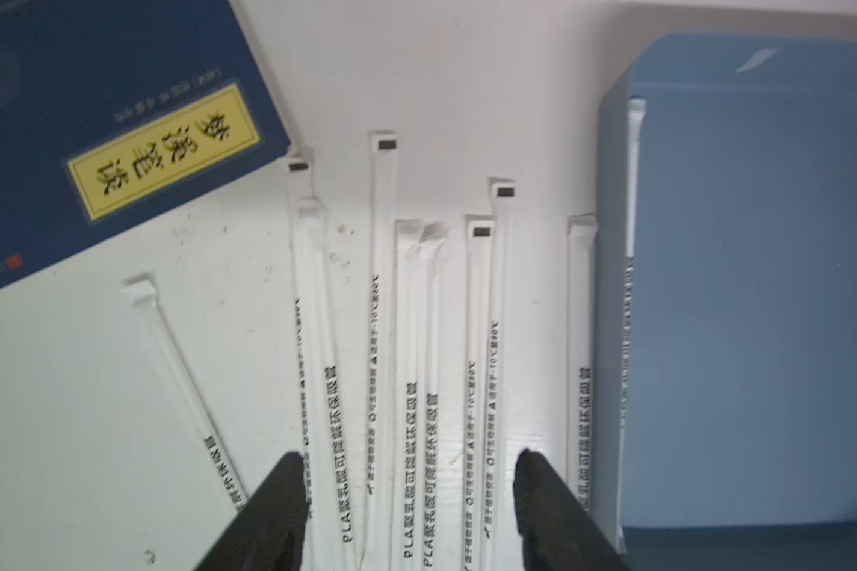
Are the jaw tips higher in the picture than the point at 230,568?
Yes.
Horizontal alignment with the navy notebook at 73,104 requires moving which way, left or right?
From what I can see, left.
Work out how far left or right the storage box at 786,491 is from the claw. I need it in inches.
My estimate is 8.3 in to the right.
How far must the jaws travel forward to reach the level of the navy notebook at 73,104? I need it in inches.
Roughly 5.8 in ahead of the tips.
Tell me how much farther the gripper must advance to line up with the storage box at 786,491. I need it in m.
I'd say 0.085 m.
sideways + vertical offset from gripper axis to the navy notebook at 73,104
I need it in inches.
Move the gripper 6.9 in to the left and 2.2 in up.
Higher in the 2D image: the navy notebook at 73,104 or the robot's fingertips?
In the 2D image, the navy notebook at 73,104 appears higher than the robot's fingertips.
